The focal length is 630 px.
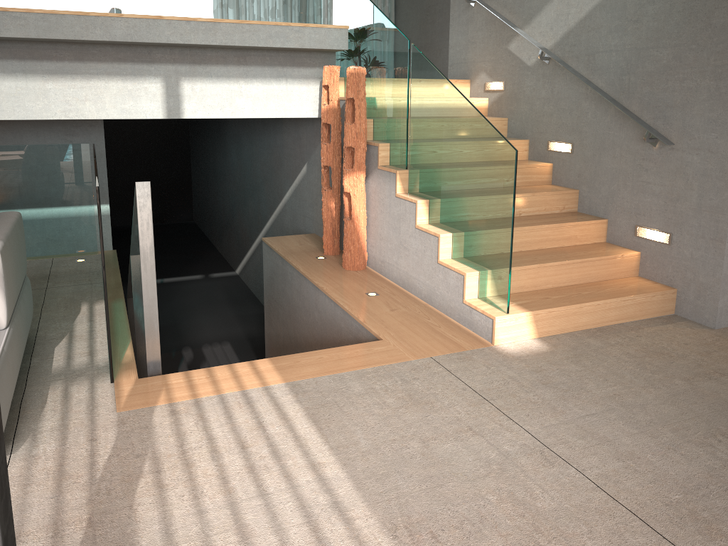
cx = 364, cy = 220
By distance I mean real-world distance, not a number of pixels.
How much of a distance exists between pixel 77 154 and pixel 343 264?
2.46 meters

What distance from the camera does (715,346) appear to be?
3.61 m

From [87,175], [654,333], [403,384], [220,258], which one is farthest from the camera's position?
[220,258]

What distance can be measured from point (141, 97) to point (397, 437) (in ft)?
11.8

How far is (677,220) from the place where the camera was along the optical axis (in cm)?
408

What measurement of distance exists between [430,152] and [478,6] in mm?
2364

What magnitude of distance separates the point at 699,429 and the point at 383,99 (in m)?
3.17

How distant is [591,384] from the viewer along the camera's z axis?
3122 millimetres

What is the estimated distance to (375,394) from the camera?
300 centimetres

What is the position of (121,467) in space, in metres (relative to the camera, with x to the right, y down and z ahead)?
(-0.93, 0.94, 2.40)

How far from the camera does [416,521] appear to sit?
2.11m

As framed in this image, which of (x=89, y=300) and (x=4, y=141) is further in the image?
(x=4, y=141)

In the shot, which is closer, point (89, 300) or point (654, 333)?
point (654, 333)

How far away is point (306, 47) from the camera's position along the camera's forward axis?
515 cm

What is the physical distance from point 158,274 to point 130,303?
5002 millimetres

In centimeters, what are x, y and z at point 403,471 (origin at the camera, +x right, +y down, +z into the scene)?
(15, 95, 239)

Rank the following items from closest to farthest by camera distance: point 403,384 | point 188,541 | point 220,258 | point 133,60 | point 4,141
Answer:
point 188,541 → point 403,384 → point 133,60 → point 4,141 → point 220,258

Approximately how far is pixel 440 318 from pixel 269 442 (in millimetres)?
1715

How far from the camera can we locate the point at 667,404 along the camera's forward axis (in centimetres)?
293

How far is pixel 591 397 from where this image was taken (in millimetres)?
2983

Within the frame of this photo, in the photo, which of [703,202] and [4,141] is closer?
[703,202]

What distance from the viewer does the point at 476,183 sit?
3808 mm

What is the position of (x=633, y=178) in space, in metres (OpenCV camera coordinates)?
(1.88, -0.29, 4.39)
